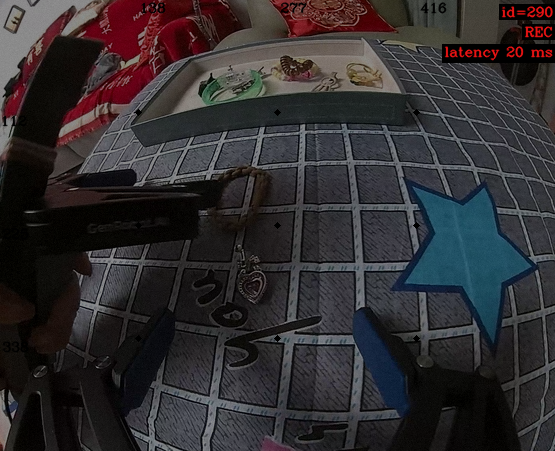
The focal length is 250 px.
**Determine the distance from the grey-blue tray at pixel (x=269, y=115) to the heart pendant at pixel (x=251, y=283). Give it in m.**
~0.156 m

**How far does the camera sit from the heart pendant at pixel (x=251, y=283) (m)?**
~0.143 m

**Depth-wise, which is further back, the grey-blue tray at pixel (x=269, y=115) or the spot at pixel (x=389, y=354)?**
the grey-blue tray at pixel (x=269, y=115)

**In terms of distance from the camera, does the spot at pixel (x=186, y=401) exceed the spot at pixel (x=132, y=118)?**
nope

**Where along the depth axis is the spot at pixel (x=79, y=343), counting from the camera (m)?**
~0.138 m

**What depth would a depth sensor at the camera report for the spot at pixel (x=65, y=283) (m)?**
~0.102 m

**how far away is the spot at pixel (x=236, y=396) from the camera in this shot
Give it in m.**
~0.111 m

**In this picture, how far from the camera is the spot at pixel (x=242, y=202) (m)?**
~0.181 m

